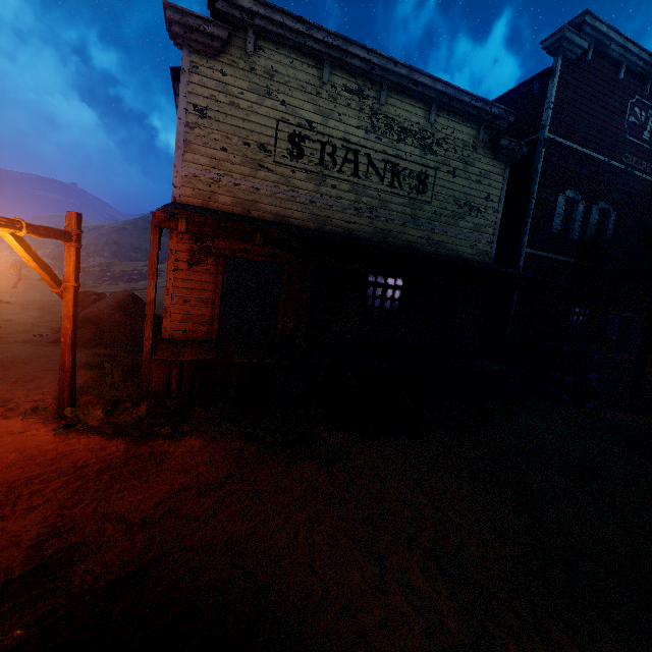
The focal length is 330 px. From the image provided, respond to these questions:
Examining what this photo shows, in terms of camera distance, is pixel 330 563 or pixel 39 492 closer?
pixel 330 563

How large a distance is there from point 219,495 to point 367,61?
10.3 meters

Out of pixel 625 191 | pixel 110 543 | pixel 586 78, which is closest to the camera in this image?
pixel 110 543

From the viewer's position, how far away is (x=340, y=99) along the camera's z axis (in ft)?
28.4

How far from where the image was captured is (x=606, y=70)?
12016mm

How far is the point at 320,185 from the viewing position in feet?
28.9

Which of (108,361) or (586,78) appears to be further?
(586,78)

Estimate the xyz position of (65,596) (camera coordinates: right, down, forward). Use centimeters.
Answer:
(-210, 218, 263)

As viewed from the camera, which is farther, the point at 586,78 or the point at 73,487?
the point at 586,78

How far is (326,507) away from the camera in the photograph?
408 centimetres

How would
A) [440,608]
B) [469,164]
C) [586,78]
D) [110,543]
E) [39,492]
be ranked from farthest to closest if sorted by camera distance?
[586,78]
[469,164]
[39,492]
[110,543]
[440,608]

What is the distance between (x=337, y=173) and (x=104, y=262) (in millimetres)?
35798

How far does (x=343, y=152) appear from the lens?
8.89 meters

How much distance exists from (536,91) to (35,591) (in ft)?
56.0

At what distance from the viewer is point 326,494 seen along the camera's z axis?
4344mm

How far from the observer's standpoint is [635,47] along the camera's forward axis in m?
11.9

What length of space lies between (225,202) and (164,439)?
5.62 m

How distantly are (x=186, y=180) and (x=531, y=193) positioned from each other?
1142 centimetres

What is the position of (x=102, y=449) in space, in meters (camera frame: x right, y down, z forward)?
(-3.26, 1.80, 4.75)

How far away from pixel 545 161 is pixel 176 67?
11998 millimetres

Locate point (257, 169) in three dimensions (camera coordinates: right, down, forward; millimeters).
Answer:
(-1725, -3924, 8180)

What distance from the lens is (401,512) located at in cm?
417

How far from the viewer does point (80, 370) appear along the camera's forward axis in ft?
26.0
